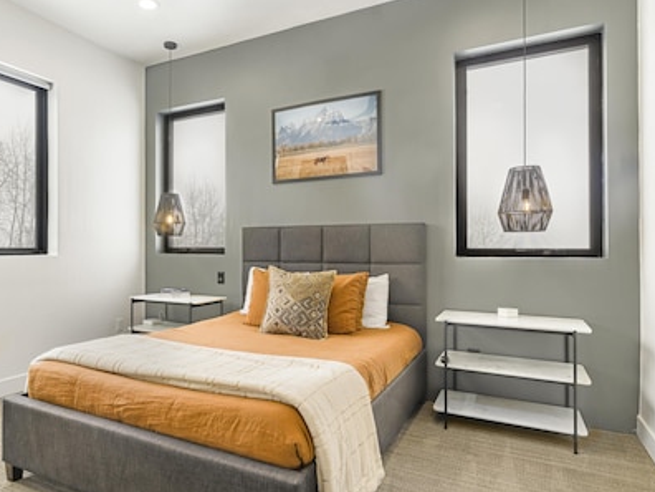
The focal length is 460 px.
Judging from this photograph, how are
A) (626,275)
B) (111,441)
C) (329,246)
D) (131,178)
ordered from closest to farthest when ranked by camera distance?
(111,441) → (626,275) → (329,246) → (131,178)

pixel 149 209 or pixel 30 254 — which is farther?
pixel 149 209

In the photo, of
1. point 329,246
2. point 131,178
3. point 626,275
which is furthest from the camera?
point 131,178

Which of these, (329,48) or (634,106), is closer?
(634,106)

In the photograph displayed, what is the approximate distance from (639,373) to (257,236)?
9.17 ft

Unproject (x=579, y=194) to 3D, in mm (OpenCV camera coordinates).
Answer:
(1634, -335, 3296)

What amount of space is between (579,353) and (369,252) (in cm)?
149

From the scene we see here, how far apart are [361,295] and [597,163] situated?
1.75 metres

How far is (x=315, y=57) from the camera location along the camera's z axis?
12.9 feet

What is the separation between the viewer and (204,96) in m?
4.36

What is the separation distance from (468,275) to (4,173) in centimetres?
368

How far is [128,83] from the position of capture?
4449 millimetres

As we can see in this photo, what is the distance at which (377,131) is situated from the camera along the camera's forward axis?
3681 mm

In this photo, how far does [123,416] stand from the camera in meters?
1.80

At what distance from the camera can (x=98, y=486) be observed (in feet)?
5.91

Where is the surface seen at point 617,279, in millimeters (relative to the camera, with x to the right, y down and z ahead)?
(1754, 208, 3091)

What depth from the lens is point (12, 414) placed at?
201 cm

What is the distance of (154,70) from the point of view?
462cm

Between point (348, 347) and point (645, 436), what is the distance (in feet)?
5.80

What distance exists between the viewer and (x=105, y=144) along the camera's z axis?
417 cm

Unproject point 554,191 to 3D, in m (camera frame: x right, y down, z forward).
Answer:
(1.50, -0.36, 3.34)

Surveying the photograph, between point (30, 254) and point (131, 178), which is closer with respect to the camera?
point (30, 254)

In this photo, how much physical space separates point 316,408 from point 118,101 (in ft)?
12.8
